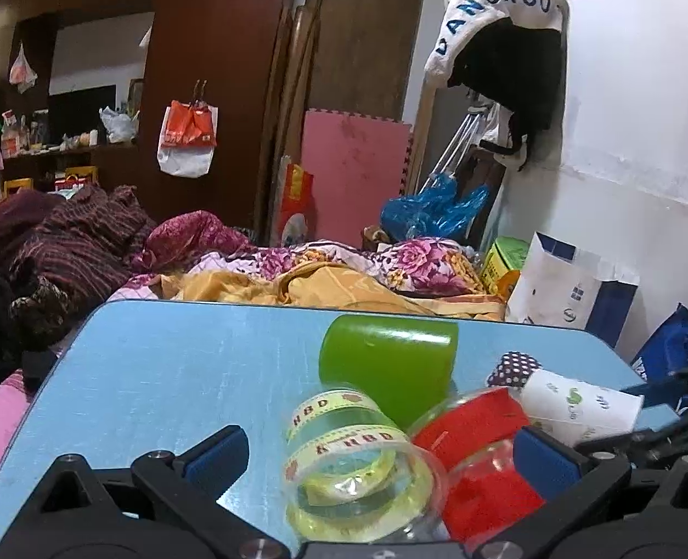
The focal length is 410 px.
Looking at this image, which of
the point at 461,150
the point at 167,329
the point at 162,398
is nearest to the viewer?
the point at 162,398

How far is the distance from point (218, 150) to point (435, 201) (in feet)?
4.392

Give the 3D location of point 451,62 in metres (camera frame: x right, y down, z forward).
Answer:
(0.307, -0.674, 1.090)

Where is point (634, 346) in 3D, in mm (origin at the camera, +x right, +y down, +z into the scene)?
(674, 135, 765)

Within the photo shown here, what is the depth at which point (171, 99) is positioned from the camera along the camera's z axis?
2.066 meters

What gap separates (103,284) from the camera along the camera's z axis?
88.2cm

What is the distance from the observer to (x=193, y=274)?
1.083m

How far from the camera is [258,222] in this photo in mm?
2430

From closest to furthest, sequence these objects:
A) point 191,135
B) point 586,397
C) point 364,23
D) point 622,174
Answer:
point 586,397
point 622,174
point 191,135
point 364,23

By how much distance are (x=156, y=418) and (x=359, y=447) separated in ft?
0.486

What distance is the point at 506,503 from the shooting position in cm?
14.0

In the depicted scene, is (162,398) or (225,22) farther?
(225,22)

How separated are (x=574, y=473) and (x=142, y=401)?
24.8 centimetres

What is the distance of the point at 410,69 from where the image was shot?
254.9cm

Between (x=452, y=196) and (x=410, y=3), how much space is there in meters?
1.821

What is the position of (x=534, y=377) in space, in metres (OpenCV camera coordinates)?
(0.127, 0.063, 0.244)

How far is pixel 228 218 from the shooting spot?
235.5 centimetres

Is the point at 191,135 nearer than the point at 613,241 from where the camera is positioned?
No

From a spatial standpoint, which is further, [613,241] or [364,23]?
[364,23]

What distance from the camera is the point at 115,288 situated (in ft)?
3.043

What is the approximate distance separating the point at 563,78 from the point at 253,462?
1.453 meters

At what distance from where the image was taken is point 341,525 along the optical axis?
14.9 centimetres

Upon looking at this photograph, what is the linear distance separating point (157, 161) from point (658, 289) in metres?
2.400
